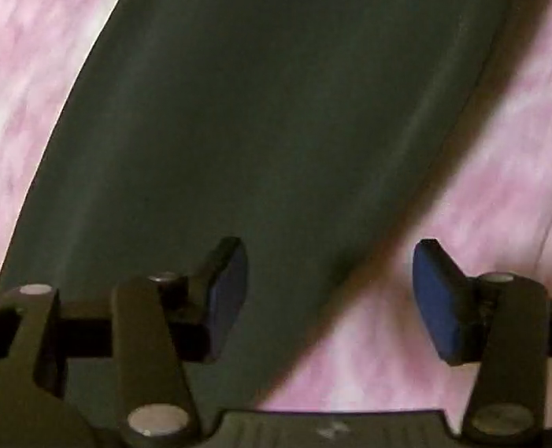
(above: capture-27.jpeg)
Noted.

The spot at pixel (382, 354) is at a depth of 23.8 centimetres.
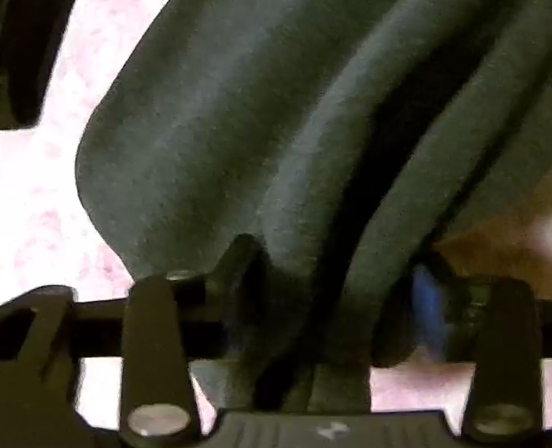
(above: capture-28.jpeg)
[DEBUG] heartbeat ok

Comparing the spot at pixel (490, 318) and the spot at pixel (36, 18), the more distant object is the spot at pixel (36, 18).
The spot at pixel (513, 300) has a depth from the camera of 9.2 centimetres.
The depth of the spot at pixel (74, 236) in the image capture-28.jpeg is 32.9 centimetres.
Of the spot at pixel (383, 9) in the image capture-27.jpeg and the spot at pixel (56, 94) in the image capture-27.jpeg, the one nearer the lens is the spot at pixel (383, 9) in the image capture-27.jpeg.
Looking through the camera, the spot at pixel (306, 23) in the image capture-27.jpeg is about 24.0 centimetres away.
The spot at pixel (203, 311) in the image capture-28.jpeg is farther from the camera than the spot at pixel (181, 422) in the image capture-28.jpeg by 3.6 centimetres.
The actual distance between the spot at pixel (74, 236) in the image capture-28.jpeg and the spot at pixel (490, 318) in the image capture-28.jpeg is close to 28.5 centimetres.
